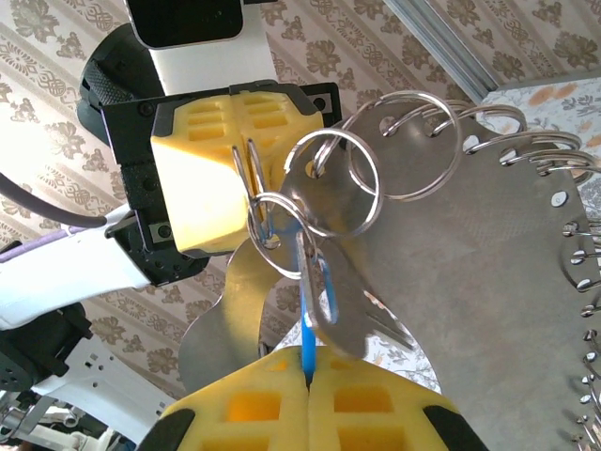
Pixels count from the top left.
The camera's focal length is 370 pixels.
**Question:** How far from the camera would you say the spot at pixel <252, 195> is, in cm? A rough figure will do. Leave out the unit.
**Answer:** 9

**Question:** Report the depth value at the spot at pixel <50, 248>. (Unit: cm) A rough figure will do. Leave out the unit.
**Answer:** 30

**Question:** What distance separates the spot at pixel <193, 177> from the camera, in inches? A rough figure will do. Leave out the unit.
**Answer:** 4

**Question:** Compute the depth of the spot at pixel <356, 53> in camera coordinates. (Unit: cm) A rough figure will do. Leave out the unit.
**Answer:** 71

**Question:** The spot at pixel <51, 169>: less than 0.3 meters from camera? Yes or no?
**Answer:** No.

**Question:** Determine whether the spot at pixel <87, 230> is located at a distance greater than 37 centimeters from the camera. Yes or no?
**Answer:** No.

